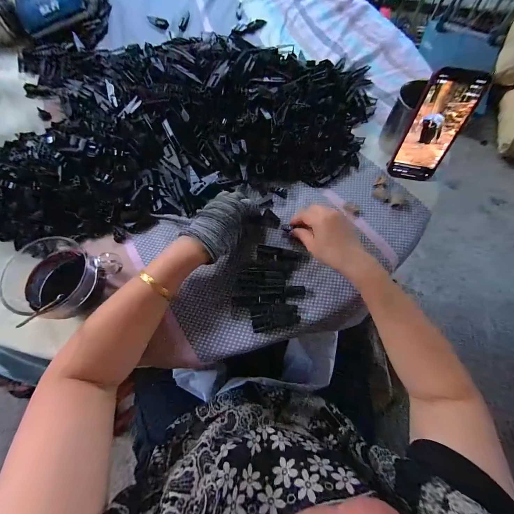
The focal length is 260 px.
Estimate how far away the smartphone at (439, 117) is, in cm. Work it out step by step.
Opposite edges: (468, 69), (401, 178)
True size parallel to the image plane ≈ 20.0 cm
Size in pixels = √((468 − 401)² + (178 − 69)²) = 128 px
Depth = focal length × true size / size in pixels = 260 × 20.0 / 128 = 40.6 cm
